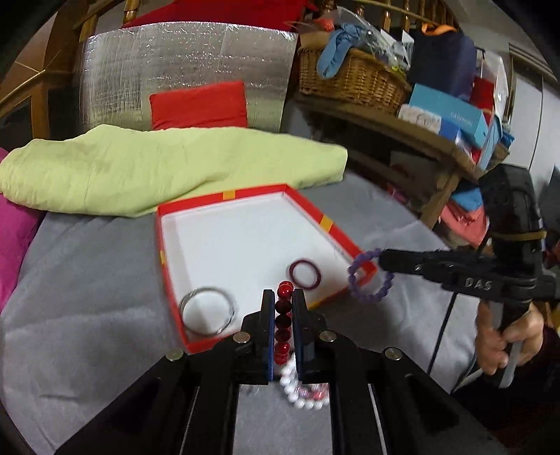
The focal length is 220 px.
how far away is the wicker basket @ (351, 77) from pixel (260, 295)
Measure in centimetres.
Close to 75.4 centimetres.

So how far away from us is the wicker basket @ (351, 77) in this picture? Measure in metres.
About 0.558 metres.

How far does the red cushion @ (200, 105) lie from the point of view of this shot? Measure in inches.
Close to 27.6 inches.

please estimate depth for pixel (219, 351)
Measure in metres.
Looks like 0.072 metres.

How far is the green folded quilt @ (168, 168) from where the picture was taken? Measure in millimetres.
The green folded quilt @ (168, 168) sits about 364 millimetres away.

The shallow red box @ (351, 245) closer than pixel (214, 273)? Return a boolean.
False

